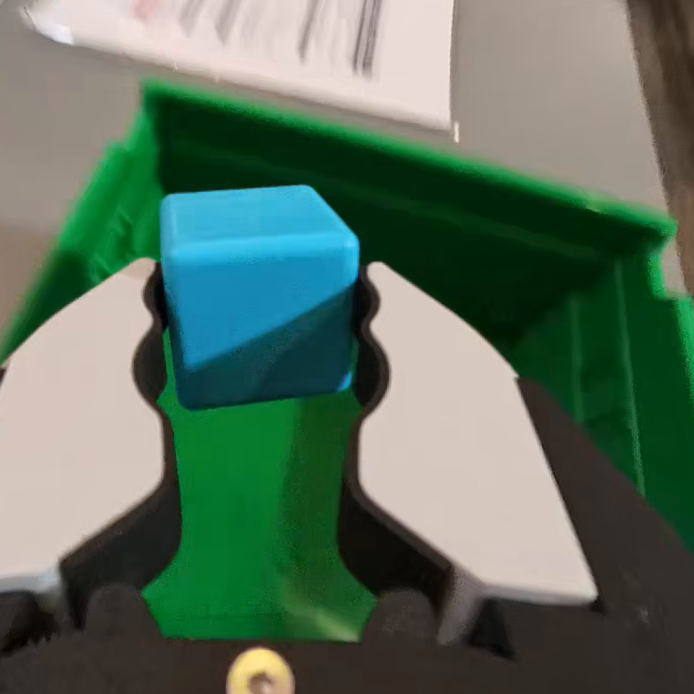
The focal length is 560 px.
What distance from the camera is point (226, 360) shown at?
121 mm

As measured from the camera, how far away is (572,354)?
0.259m

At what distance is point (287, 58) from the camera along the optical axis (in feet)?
1.207

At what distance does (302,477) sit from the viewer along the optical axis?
25.5cm

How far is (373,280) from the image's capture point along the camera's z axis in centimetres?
11.8

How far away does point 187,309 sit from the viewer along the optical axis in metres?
0.112

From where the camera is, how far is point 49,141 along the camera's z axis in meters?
0.292

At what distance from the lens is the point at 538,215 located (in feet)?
0.763

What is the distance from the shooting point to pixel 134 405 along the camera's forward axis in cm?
8.3
